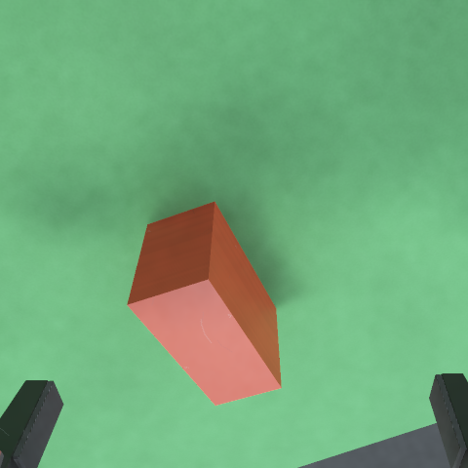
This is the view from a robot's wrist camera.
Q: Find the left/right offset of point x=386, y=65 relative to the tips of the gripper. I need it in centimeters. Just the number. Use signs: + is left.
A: -4.3
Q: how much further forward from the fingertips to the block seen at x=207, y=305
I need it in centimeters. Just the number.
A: 1.8
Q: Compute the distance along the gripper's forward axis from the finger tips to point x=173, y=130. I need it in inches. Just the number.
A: 2.1
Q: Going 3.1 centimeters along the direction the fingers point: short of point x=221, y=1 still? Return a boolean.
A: True
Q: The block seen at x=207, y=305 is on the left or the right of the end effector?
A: left
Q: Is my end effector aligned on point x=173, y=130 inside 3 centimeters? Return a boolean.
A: False
